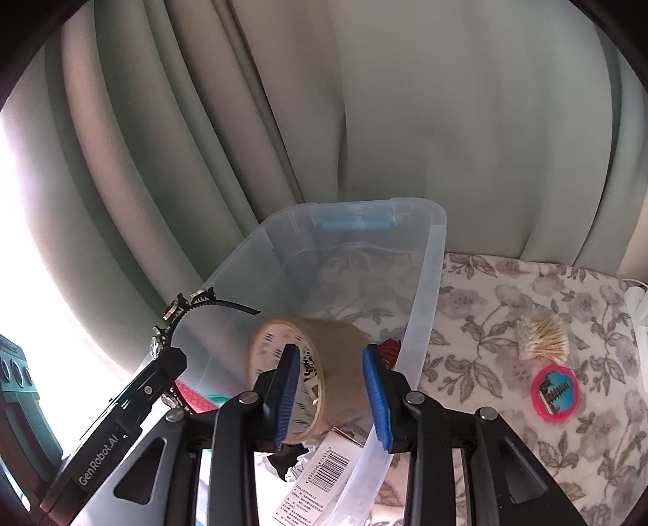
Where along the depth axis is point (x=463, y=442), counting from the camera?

Approximately 2.4 inches

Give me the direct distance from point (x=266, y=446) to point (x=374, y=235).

Approximately 9.5 inches

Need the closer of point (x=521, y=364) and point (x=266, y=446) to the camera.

Point (x=266, y=446)

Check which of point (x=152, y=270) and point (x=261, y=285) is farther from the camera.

Point (x=261, y=285)

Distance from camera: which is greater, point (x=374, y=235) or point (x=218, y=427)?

Point (x=374, y=235)

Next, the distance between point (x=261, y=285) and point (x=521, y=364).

Approximately 12.9 inches

